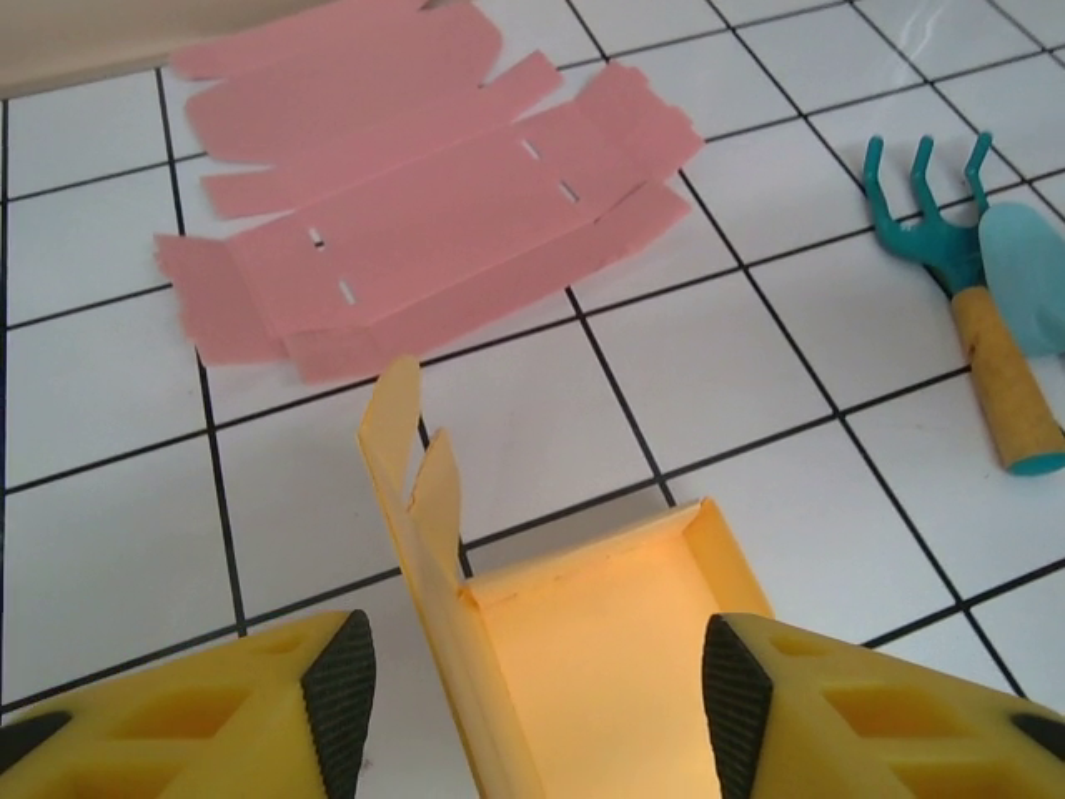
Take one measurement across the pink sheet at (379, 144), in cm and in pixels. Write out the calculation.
Physical size ≈ 23.5 cm
Endpoints: (214, 206), (559, 77)
Size in pixels = √((559 - 214)² + (206 - 77)²) = 368 px
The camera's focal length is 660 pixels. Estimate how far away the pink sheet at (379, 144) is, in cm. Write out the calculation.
Depth = focal length × physical size / size in pixels = 660 × 23.5 / 368 = 42.1 cm
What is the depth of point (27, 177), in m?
0.41
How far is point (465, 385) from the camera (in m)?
0.34
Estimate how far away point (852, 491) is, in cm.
31.1
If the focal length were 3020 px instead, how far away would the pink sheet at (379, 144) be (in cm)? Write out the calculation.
Depth = focal length × physical size / size in pixels = 3020 × 23.5 / 368 = 192.9 cm
